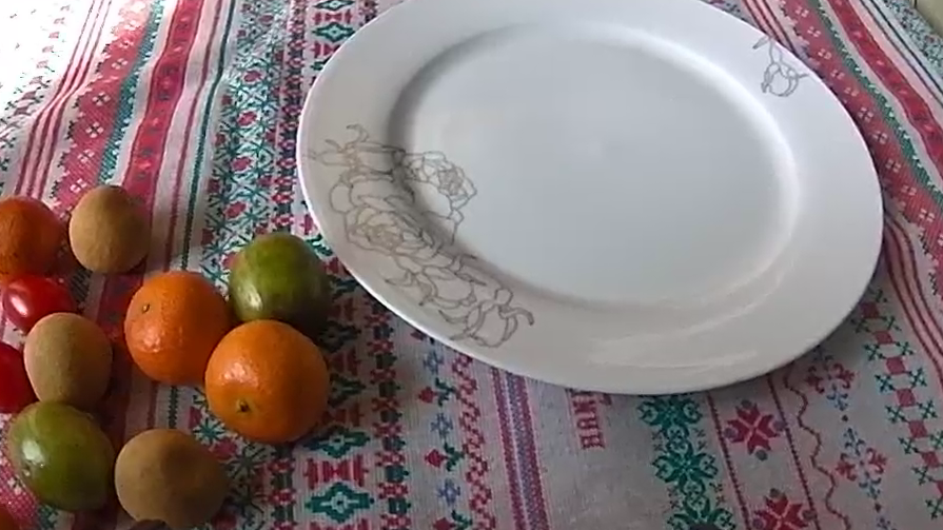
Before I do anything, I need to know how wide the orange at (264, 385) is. around 0.032 meters
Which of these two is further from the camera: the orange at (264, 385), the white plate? the white plate
